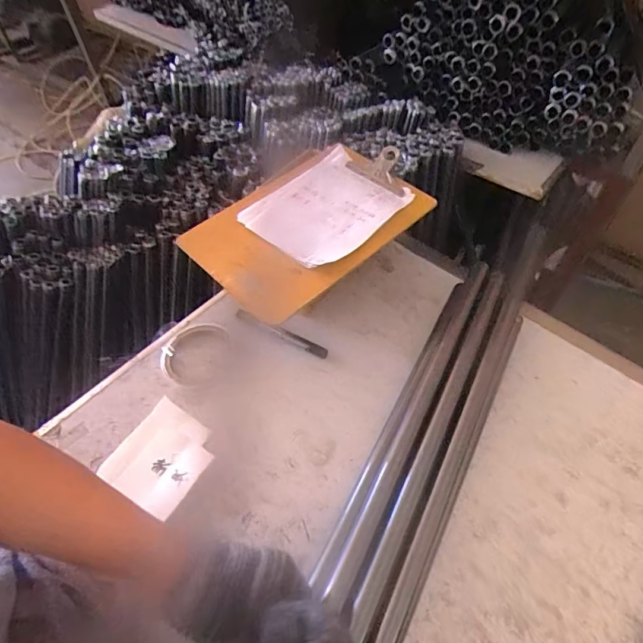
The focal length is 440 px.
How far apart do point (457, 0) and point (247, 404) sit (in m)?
0.703

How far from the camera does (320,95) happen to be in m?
0.908

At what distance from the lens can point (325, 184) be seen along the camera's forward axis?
23.91 inches

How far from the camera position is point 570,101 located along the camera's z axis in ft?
2.260

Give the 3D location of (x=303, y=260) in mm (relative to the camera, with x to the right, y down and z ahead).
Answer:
(-21, -71, 521)

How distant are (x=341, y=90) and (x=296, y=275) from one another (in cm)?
56.1

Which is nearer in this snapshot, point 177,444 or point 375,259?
point 177,444

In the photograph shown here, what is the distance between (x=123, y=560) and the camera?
351 mm

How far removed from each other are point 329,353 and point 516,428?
251mm

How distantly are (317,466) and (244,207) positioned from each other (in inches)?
13.29

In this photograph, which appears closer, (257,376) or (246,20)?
(257,376)

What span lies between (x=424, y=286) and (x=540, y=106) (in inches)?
16.14

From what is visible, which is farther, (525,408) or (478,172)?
(478,172)

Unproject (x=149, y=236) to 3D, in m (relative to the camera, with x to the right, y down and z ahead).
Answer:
(-0.311, -0.154, 0.825)

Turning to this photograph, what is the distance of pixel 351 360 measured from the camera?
1.925ft

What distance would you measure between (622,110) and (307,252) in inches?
22.85

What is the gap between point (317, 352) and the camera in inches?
23.26

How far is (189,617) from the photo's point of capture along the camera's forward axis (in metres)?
0.323

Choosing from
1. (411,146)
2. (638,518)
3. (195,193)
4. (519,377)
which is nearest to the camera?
(638,518)

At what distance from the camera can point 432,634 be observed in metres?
0.405

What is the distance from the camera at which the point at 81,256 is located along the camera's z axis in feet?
2.561

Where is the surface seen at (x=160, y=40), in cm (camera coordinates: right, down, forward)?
(-40.1, -70.4, 114.7)

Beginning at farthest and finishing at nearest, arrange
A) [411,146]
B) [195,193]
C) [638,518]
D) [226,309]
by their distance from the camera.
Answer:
[195,193], [411,146], [226,309], [638,518]
